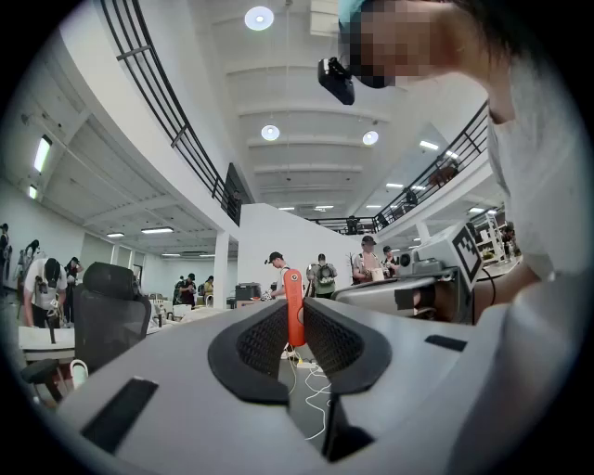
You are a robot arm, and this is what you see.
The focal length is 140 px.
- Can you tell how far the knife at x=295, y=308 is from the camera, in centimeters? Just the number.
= 10.3
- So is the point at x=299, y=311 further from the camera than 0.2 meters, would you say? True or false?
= false
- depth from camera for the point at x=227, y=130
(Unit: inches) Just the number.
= 131.1
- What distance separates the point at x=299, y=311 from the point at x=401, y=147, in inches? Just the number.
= 251.0
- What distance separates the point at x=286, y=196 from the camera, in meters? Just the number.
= 7.266
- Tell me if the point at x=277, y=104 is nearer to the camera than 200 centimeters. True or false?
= false
